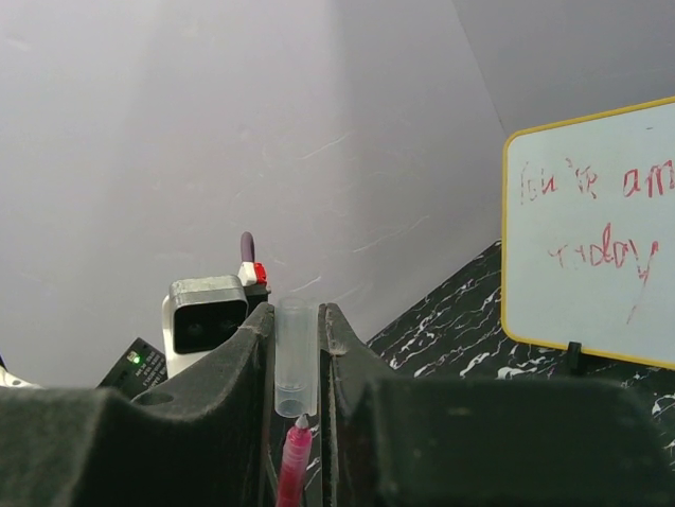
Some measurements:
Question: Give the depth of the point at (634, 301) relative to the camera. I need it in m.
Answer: 0.507 m.

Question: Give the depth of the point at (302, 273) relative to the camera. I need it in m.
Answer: 0.791 m.

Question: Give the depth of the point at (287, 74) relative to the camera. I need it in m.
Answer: 0.712 m.

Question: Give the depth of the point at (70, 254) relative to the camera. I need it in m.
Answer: 0.654 m.

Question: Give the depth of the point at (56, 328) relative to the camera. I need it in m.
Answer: 0.668 m.

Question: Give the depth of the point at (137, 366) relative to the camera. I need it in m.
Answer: 0.312 m.

